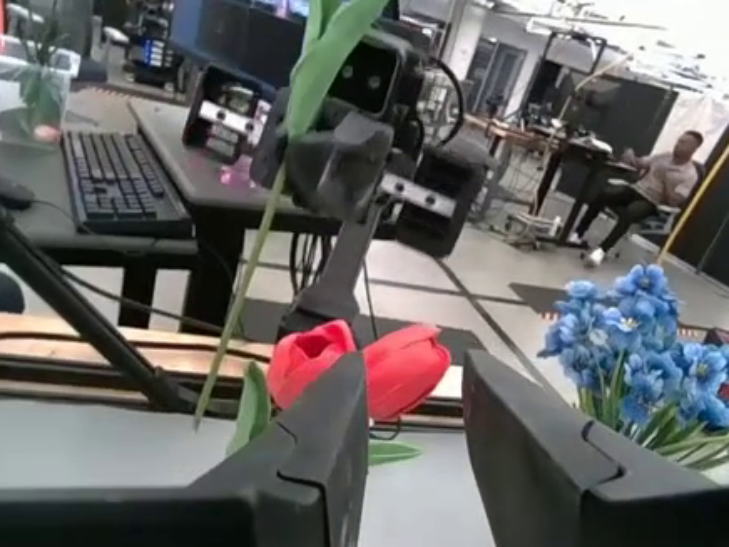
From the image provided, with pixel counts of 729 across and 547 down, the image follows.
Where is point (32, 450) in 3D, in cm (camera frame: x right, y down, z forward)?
(-29.4, 15.7, 47.0)

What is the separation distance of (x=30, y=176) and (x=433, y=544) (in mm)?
804

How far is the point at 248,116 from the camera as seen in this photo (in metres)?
0.876

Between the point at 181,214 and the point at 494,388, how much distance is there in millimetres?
793

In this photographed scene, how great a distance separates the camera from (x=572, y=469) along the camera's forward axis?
6.1cm

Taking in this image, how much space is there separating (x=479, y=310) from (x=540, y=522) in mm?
3211

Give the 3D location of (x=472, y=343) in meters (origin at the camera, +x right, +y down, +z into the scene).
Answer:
(0.566, 0.368, 2.828)

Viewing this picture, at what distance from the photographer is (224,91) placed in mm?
962

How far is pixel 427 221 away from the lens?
1.048 ft

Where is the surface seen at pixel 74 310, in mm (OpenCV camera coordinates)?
(-264, 33, 487)

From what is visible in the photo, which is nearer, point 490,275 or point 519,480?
point 519,480

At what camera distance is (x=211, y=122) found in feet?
3.153

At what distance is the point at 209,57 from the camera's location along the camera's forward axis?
1.092m

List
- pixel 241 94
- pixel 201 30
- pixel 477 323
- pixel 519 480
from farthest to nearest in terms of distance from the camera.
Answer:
pixel 477 323
pixel 201 30
pixel 241 94
pixel 519 480

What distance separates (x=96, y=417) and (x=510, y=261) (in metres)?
3.841

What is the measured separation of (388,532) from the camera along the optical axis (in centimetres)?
51.6

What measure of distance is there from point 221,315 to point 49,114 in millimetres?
494

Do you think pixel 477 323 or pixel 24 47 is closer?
pixel 24 47

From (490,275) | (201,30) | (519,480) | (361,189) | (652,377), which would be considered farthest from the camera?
(490,275)

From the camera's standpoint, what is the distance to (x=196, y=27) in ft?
3.714

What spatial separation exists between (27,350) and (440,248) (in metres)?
0.495

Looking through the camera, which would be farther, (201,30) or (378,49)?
(201,30)

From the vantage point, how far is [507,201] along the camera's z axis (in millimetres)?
4763
